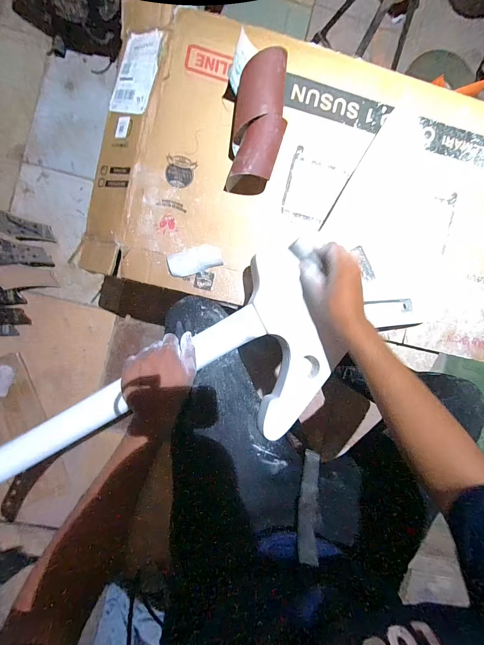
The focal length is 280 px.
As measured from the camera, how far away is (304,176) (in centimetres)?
56.2

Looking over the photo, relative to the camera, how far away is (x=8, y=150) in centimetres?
87.9

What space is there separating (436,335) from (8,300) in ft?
3.826

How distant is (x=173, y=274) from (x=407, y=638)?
533 mm

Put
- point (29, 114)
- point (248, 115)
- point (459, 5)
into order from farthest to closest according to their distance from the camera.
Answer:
point (459, 5) > point (29, 114) > point (248, 115)

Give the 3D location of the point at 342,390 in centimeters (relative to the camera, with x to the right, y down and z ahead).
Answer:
(18.3, 12.3, 51.2)

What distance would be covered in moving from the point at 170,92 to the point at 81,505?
2.210 ft

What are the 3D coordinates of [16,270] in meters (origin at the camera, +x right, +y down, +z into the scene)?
(-0.684, -0.158, 0.854)

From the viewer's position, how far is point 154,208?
0.538 metres

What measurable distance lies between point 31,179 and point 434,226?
1.142 m

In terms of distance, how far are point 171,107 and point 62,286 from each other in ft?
2.150

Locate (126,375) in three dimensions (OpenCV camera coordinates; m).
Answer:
(-0.166, 0.075, 0.402)

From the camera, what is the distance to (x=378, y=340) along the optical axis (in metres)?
0.394

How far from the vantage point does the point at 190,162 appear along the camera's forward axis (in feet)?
1.777

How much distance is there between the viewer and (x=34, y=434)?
39.5cm

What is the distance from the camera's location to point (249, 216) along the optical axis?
54.6 centimetres

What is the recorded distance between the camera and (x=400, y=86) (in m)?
0.558

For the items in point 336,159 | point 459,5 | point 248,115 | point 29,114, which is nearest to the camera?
point 248,115

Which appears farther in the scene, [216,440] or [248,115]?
[248,115]

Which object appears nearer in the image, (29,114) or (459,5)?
(29,114)

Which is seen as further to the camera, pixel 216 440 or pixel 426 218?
pixel 426 218

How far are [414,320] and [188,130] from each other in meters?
0.594

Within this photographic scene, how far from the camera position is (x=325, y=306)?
0.425 m
